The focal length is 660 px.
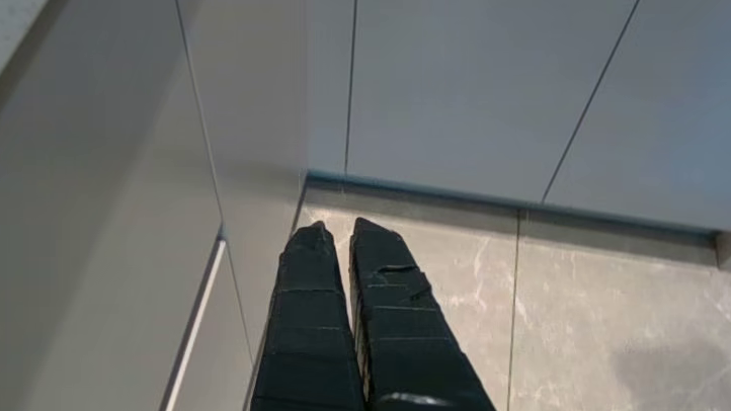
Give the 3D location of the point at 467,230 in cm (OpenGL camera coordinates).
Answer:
(16.7, -4.5, -115.1)

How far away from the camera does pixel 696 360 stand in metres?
1.042

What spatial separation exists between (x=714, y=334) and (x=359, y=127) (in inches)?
25.00

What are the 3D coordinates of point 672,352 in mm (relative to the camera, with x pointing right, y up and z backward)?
(463, -227, -1047)

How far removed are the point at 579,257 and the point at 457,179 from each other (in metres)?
0.255

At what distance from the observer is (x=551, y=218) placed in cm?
117.5

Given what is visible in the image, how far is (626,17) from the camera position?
81.3 cm

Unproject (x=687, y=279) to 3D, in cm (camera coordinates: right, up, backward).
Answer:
(51.4, -12.4, -112.5)

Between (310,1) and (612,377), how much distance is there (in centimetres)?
69.5

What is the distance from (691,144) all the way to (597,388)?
1.201 feet

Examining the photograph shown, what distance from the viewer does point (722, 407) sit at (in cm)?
100.2

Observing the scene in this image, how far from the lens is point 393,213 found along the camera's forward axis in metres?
1.164

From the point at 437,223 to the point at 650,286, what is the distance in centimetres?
35.2

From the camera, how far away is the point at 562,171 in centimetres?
102.3

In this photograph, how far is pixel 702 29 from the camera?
814mm

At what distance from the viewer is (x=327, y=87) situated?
94.9 centimetres

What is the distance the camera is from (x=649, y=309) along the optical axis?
1.088 m

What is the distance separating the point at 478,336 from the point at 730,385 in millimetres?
371
